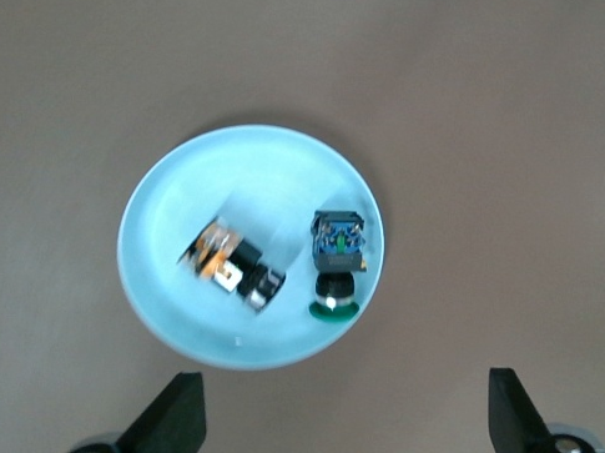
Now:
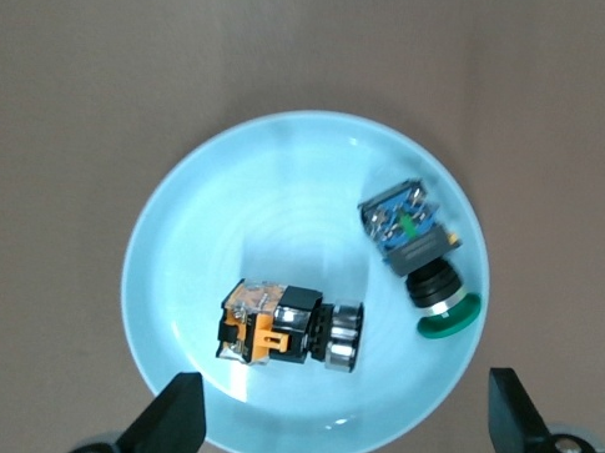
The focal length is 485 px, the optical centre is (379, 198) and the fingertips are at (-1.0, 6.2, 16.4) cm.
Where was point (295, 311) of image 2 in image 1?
[243, 259]
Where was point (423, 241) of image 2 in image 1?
[344, 258]
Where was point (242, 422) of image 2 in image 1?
[165, 310]
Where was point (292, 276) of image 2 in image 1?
[249, 231]
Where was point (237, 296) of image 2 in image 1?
[211, 230]
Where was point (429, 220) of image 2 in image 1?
[355, 247]
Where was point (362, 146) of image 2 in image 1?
[338, 176]
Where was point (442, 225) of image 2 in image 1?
[361, 254]
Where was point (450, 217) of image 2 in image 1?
[368, 250]
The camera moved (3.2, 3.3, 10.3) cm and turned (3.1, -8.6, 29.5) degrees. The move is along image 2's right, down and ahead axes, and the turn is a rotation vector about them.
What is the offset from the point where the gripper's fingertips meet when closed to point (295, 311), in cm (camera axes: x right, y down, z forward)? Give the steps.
In image 1: (243, 259)
Lens distortion: small
With the camera's turn undone = (243, 259) rotated by (-3.1, 8.6, -29.5) degrees = (368, 323)
Shift in x = 368 - 295 = 73 px
Pixels from centre = 368 - 379 = -11 px
Depth = (focal length * move right - pixels from centre * move ahead) / shift = (485 * 3.2 - (-11) * 10.3) / 73 = (1552 - (-113.3)) / 73 = 1665.3 / 73 = 22.8 cm
Right of the camera = (x - centre x) * depth / focal length = (295 - 379) * 22.8 / 485 = -3.9 cm
Down from the camera = (y - centre y) * depth / focal length = (311 - 198) * 22.8 / 485 = 5.3 cm
Offset = (right, down, depth) - fingertips = (-3.9, 5.3, 22.8) - (-1.0, 6.2, 16.4) = (-2.9, -0.9, 6.4) cm
Between the fingers? no
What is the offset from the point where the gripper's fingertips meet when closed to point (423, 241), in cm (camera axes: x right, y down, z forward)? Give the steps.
In image 1: (344, 258)
Lens distortion: small
With the camera's turn undone = (344, 258) rotated by (-3.1, 8.6, -29.5) degrees = (455, 275)
Shift in y = 275 - 241 = 34 px
Pixels from centre = 275 - 198 = 77 px
Depth = (focal length * move down - pixels from centre * move ahead) / shift = (485 * 3.3 - 77 * 10.3) / 34 = (1600.5 - 793.1) / 34 = 807.4 / 34 = 23.7 cm
Right of the camera = (x - centre x) * depth / focal length = (423 - 379) * 23.7 / 485 = 2.2 cm
Down from the camera = (y - centre y) * depth / focal length = (241 - 198) * 23.7 / 485 = 2.1 cm
Offset = (right, down, depth) - fingertips = (2.2, 2.1, 23.7) - (-1.0, 6.2, 16.4) = (3.2, -4.1, 7.3) cm
Between the fingers? no
